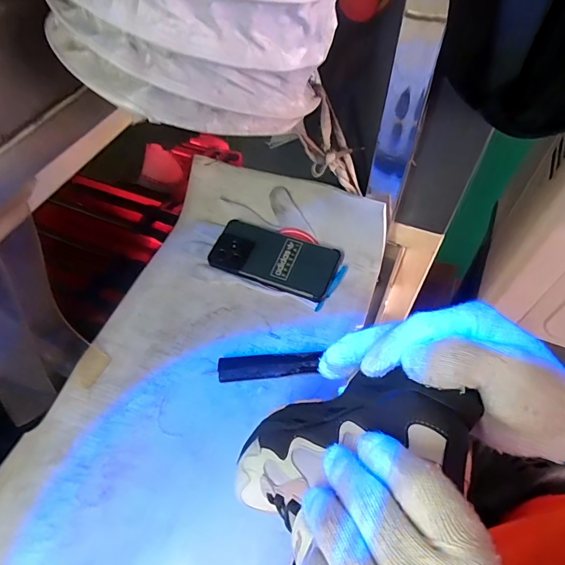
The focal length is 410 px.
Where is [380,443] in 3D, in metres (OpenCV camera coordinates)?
(0.055, 0.089, 0.227)

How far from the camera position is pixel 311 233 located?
0.564m

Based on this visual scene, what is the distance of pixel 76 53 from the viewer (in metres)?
0.282

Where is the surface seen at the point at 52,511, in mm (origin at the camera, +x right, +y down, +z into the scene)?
(-219, 218, 391)

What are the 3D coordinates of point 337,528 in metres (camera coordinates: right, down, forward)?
(0.027, 0.118, 0.197)

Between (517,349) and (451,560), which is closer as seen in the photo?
(451,560)

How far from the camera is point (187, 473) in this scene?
0.414m

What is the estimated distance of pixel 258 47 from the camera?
0.853 ft

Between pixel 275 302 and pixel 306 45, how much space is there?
12.23 inches

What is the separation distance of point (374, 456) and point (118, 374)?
0.343 metres

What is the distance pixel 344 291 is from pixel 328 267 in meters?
0.039

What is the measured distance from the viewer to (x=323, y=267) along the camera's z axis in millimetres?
526

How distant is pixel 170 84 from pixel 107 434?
350 millimetres

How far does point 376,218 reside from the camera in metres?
0.501

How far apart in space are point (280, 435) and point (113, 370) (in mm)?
239

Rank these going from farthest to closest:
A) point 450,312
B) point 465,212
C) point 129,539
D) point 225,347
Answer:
point 465,212
point 225,347
point 129,539
point 450,312

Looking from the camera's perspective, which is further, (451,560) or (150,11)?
(150,11)

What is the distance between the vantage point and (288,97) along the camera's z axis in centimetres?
31.8

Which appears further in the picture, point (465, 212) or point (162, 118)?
point (465, 212)

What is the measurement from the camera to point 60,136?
350mm

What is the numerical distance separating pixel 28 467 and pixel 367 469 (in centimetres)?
36.5

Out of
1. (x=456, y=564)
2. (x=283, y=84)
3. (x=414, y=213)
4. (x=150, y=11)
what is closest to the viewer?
(x=456, y=564)

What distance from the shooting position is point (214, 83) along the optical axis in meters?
0.281
